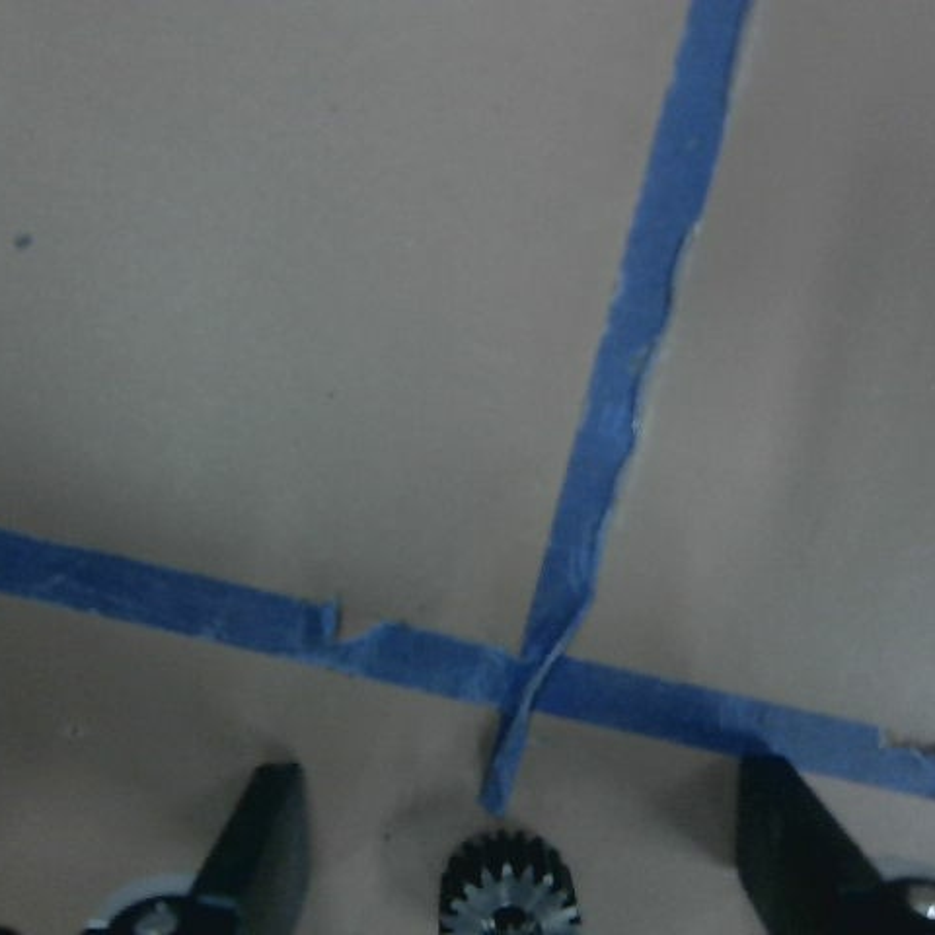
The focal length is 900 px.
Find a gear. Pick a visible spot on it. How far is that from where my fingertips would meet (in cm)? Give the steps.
Where the fingertips would meet: pixel (517, 795), depth: about 16.0 cm
Gear: pixel (505, 881), depth: about 14.0 cm
Forward = object depth - fingertip depth = 14.0 - 16.0 = -2.0 cm
Right of the fingertips: about -0.3 cm
Down from the fingertips: about 0.6 cm
Straight-line distance = sqrt(forward^2 + right^2 + down^2) = sqrt((-2.0)^2 + (-0.3)^2 + 0.6^2) = 2.1 cm
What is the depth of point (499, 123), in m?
0.14
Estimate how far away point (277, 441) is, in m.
0.14
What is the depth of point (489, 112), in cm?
13.5
